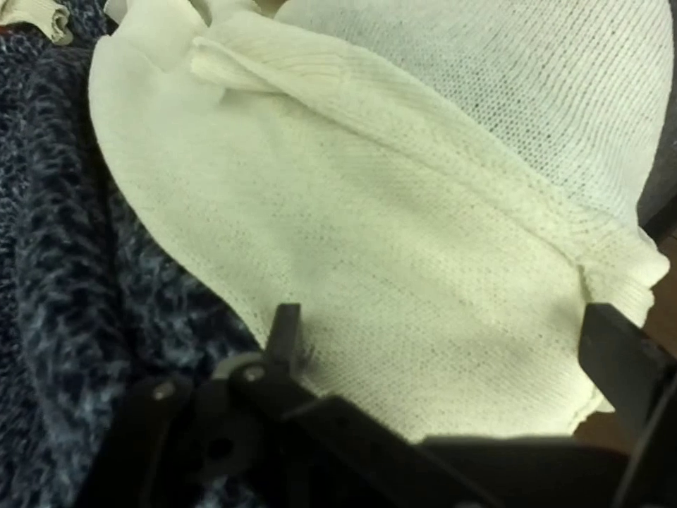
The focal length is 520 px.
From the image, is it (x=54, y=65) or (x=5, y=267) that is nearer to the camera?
(x=54, y=65)

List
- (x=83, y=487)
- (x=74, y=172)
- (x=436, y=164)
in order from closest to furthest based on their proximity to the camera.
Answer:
(x=83, y=487) < (x=436, y=164) < (x=74, y=172)

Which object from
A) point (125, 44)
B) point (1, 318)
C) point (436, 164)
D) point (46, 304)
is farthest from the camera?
point (1, 318)

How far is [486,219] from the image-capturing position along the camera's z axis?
0.516ft

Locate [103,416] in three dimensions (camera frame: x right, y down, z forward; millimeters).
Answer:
(-72, 50, 158)

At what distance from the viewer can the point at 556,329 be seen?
0.528 feet

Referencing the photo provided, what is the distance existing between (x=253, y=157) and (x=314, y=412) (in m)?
0.122

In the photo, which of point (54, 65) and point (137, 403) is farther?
point (54, 65)

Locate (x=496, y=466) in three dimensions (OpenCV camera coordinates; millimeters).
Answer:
(27, 37, 90)

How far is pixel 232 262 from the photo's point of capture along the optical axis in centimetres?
17.9

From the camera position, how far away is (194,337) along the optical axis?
17.6 centimetres

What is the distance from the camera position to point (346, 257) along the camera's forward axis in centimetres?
16.8

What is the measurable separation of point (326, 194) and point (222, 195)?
0.042m

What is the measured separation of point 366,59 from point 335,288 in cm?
7.3

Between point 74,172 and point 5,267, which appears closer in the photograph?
point 74,172

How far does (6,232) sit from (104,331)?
1.379ft

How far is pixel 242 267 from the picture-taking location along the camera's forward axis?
17.7cm

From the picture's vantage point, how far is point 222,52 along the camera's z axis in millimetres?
193

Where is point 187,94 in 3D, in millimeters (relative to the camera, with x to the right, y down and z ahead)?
(-68, -72, 233)

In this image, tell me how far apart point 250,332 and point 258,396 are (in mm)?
61

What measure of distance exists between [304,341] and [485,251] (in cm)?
6.2

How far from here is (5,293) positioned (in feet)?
1.618

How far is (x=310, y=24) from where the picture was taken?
0.635ft
